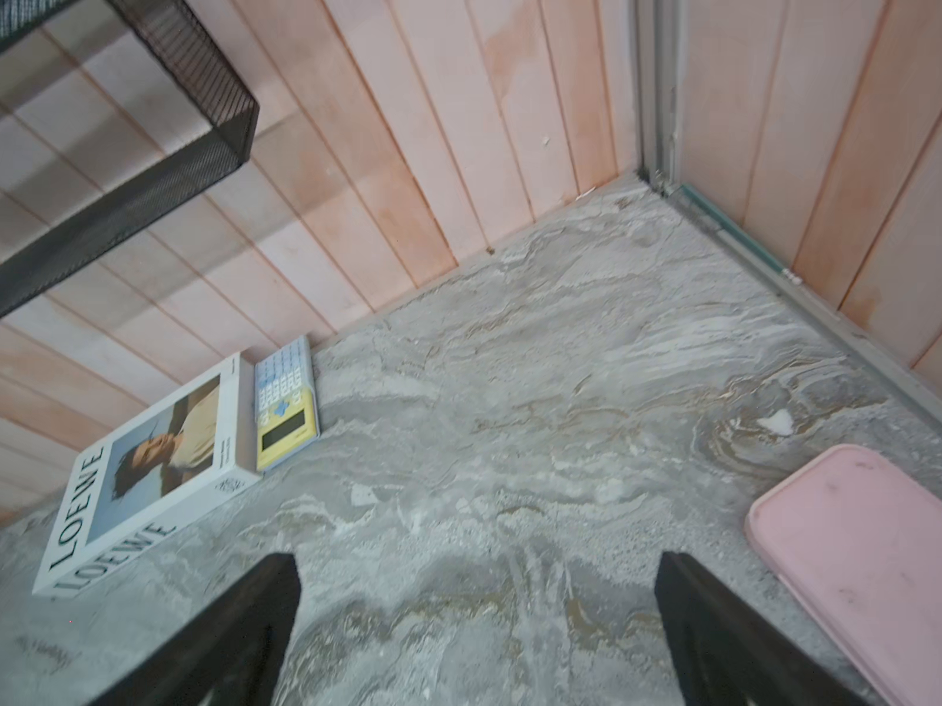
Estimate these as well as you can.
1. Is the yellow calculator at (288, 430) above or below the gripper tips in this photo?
Above.
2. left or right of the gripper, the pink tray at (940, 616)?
Right.
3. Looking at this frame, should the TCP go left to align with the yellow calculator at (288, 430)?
yes
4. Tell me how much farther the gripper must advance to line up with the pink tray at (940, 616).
Roughly 6.4 cm.
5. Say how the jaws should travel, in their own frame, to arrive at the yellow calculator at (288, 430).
Left by 23.0 cm / down by 20.3 cm / forward by 31.4 cm.
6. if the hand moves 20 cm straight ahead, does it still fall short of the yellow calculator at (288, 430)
yes
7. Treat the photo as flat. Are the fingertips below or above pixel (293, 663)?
Above.
